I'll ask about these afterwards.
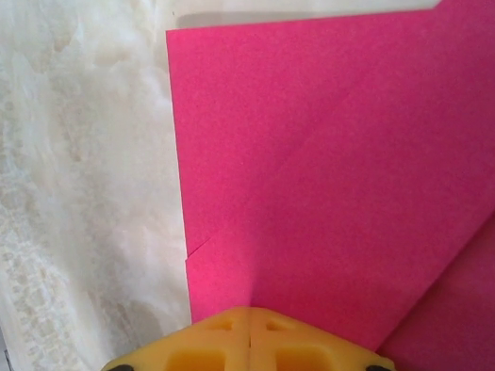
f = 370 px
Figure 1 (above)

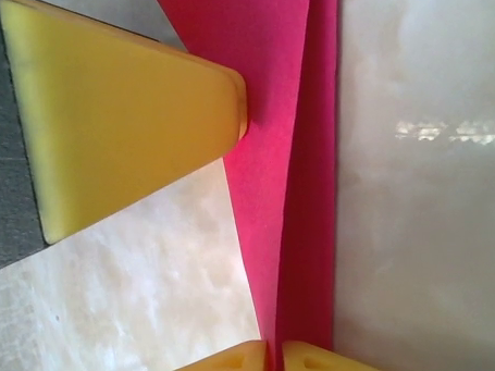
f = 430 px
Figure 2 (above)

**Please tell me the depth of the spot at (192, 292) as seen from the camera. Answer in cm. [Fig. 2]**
12.8 cm

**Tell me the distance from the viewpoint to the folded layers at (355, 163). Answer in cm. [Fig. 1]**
6.2 cm

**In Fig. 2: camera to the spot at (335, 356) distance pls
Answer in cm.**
7.9 cm

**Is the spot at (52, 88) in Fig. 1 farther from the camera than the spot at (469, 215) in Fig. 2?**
yes

